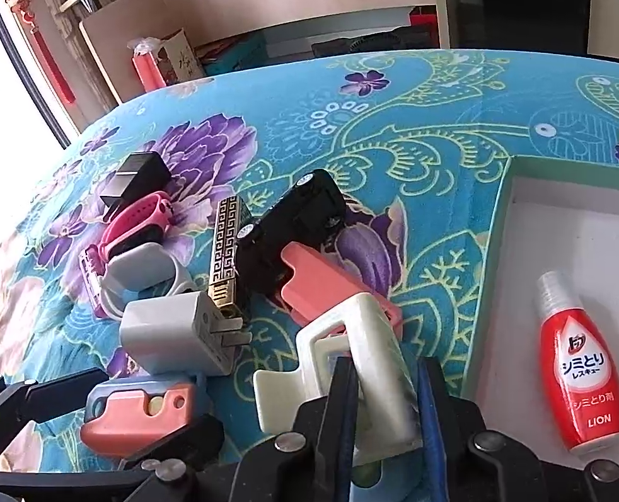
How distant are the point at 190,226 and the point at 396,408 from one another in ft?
0.661

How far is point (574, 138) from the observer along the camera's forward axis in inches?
7.95

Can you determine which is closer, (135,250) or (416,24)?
(135,250)

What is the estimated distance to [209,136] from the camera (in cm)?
33.9

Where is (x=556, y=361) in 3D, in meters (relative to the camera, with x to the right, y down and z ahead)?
(0.085, 0.039, 0.111)

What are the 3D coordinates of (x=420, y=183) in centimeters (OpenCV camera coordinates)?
(6.5, -4.0, 21.9)

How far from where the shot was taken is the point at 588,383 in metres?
0.098

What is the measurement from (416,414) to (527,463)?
0.046 meters

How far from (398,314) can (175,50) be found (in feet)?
4.804

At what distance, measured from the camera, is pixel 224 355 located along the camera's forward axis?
0.171m

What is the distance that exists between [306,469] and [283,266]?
13.0 centimetres

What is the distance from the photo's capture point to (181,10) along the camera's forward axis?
1.414 meters

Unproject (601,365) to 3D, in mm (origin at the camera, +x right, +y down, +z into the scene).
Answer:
(98, 39, 100)

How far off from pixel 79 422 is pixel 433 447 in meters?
0.203

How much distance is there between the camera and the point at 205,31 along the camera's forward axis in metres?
1.482

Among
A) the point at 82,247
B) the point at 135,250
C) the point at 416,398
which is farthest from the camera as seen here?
the point at 82,247

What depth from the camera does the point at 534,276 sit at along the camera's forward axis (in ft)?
0.500

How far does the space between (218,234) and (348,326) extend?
4.73 inches

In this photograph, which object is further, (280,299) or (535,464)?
(280,299)

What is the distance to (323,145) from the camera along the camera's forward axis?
0.268m

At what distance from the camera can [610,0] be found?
0.694 m

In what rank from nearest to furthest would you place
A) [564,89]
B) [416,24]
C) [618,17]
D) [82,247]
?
[564,89] → [82,247] → [618,17] → [416,24]

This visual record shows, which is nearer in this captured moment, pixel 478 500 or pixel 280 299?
pixel 478 500
